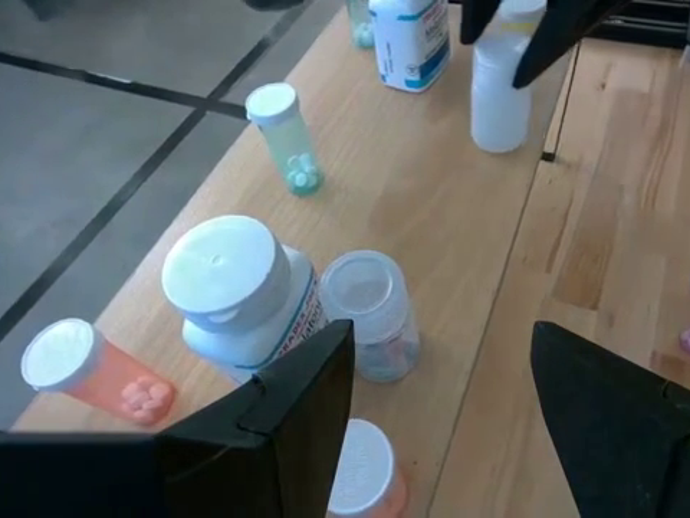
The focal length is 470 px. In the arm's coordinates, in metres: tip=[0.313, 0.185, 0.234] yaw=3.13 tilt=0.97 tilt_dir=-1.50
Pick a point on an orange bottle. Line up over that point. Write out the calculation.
Orange bottle: pixel (84, 376)
Where the gripper would land: (471, 505)
Error right in the image ≈ -0.136 m
Error up in the image ≈ 0.015 m
Image right, in the arm's axes = (cos(yaw), sin(yaw)) = (cos(3.13), sin(3.13)) = (-1.000, 0.012)
Image up, in the arm's axes = (-sin(yaw), cos(yaw)) = (-0.012, -1.000)
Move = error right * image right + error up * image up = -0.136 * (-1.000, 0.012) + 0.015 * (-0.012, -1.000) = (0.136, -0.017) m
Goal = tip + move = (0.313, 0.185) + (0.136, -0.017) = (0.449, 0.168) m
Distance to move = sqrt(0.136^2 + (-0.017)^2) = 0.137 m
Lined up before moving (within 0.02 m)? 0.137 >= 0.02, so no
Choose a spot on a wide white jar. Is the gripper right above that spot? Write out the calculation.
Wide white jar: pixel (242, 292)
Where the gripper would land: (471, 505)
Error right in the image ≈ -0.066 m
Error up in the image ≈ 0.030 m
Image right, in the arm's axes = (cos(yaw), sin(yaw)) = (cos(3.13), sin(3.13)) = (-1.000, 0.012)
Image up, in the arm's axes = (-sin(yaw), cos(yaw)) = (-0.012, -1.000)
Move = error right * image right + error up * image up = -0.066 * (-1.000, 0.012) + 0.030 * (-0.012, -1.000) = (0.066, -0.031) m
Goal = tip + move = (0.313, 0.185) + (0.066, -0.031) = (0.379, 0.154) m
Distance to move = sqrt(0.066^2 + (-0.031)^2) = 0.073 m
Lined up (within 0.02 m)? 0.073 >= 0.02, so no
